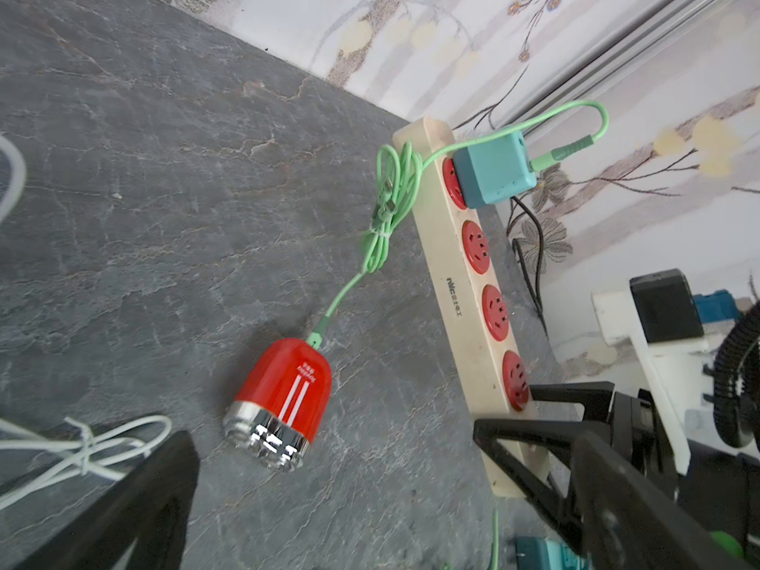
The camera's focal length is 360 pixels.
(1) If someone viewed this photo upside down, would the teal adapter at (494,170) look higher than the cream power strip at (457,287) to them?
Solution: No.
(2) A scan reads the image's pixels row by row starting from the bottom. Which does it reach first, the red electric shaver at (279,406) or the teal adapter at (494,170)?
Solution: The red electric shaver.
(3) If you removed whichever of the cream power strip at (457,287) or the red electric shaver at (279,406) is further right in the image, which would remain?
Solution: The red electric shaver.
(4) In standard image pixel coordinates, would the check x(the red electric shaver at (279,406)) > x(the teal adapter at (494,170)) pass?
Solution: No.
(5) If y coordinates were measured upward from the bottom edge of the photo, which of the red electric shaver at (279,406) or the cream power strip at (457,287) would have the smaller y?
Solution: The red electric shaver.
